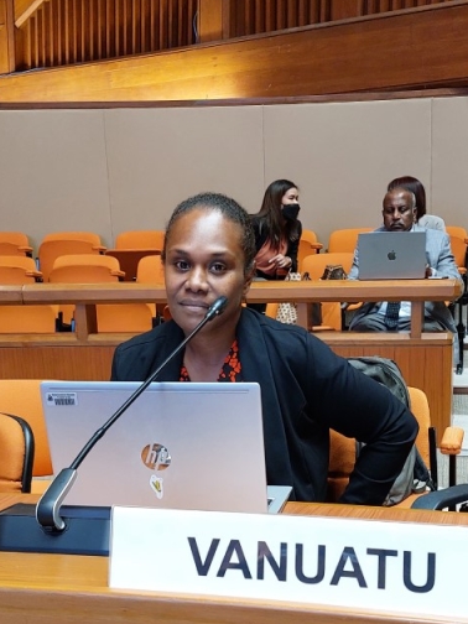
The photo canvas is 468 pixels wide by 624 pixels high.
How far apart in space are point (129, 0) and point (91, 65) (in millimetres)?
686

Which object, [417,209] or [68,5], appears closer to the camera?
[417,209]

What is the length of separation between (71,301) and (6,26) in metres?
6.70

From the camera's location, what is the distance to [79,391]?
1047 mm

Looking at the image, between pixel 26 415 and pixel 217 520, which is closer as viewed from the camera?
pixel 217 520

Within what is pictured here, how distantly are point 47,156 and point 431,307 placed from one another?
385cm

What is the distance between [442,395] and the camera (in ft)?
10.7

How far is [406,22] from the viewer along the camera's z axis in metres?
5.94

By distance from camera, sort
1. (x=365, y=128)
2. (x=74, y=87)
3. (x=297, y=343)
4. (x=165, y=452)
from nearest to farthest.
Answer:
(x=165, y=452) → (x=297, y=343) → (x=365, y=128) → (x=74, y=87)

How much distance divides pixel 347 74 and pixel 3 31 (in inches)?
176

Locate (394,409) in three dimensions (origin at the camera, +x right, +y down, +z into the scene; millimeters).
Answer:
(323, 196, 1697)

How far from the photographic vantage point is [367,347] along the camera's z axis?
126 inches

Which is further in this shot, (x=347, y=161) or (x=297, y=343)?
(x=347, y=161)

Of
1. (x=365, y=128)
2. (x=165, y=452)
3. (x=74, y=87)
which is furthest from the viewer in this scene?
(x=74, y=87)

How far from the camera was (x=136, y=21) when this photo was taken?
26.8ft

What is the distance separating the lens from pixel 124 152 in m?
6.59

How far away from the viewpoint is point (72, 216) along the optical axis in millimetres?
6689

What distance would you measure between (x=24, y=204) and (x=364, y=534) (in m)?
6.42

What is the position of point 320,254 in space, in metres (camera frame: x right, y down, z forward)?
(0.54, -0.35, 5.38)

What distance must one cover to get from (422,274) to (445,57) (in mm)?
2962

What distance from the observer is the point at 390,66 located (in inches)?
238

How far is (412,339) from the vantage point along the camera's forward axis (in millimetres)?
3187

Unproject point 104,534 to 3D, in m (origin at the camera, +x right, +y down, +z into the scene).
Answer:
(-0.12, 0.21, 0.81)
